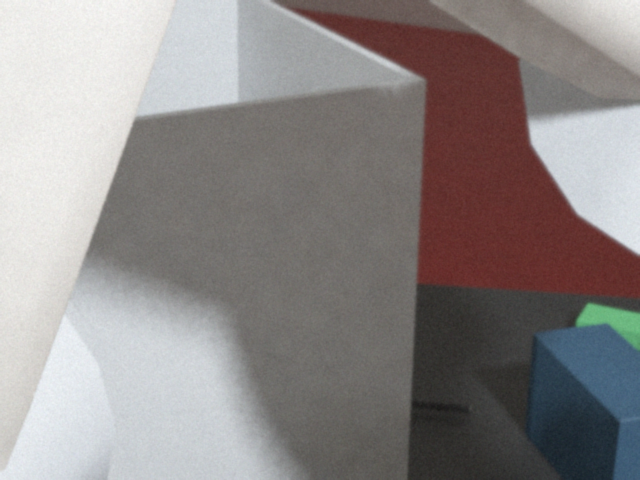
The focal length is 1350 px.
- depth from camera for the surface at (290, 356)
Roughly is fine. Spell it out.
- Sixty-two centimetres
- How far off is the surface at (546, 0) from whoever took this picture? Roughly is fine. Spell it out.
- Thirty-three centimetres
- Depth reading at the surface at (192, 42)? Roughly is fine. Spell it out.
- Seventy-six centimetres
